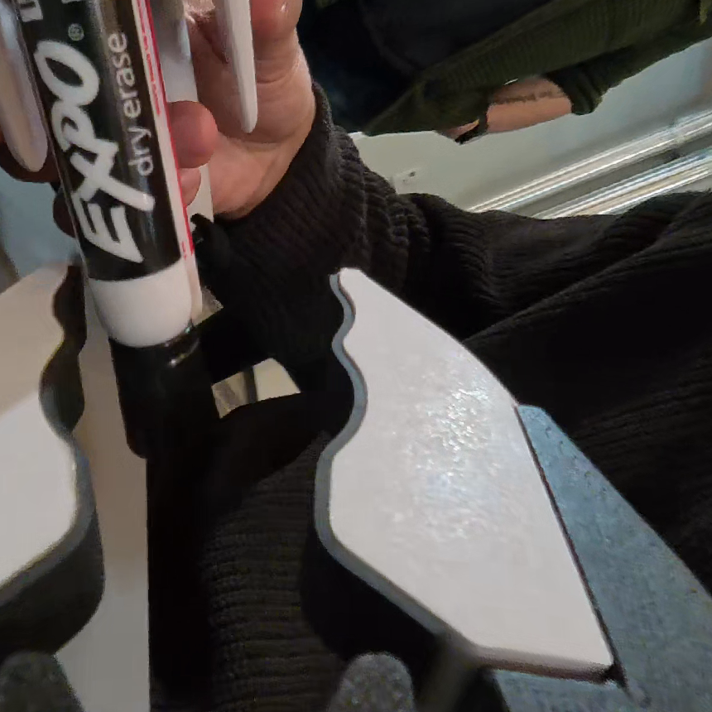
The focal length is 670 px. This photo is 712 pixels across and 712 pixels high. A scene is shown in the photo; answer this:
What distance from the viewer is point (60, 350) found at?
0.307 ft

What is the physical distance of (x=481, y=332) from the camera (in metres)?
0.378

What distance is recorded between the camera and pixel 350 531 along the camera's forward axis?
0.076m

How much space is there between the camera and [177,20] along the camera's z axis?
153mm

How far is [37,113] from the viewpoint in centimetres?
12.2

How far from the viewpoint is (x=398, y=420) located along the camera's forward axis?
92mm

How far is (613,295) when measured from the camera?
356 mm

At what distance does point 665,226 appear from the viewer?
39.1 centimetres

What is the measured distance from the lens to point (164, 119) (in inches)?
3.99
